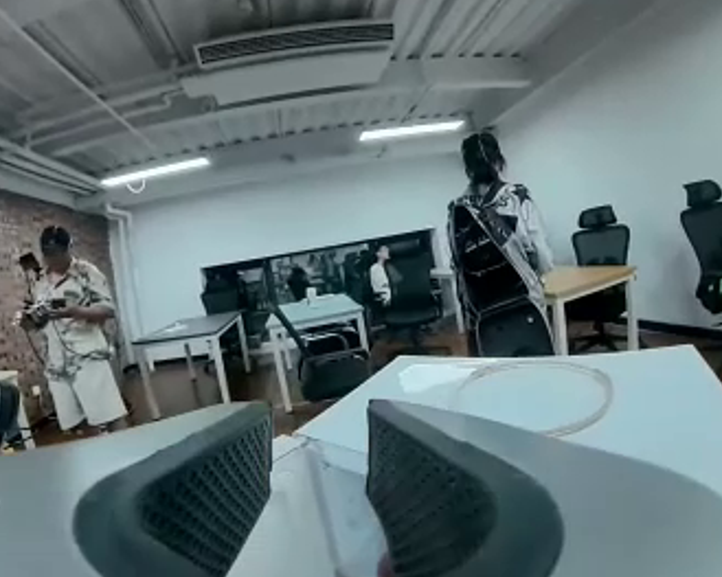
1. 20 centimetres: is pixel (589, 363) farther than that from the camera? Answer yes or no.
yes
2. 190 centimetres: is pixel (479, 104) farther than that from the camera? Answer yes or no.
yes
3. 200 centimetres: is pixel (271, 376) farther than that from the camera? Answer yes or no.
yes
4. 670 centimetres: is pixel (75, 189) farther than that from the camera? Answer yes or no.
no
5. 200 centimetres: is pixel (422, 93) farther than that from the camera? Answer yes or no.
yes
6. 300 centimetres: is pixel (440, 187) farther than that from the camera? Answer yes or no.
yes
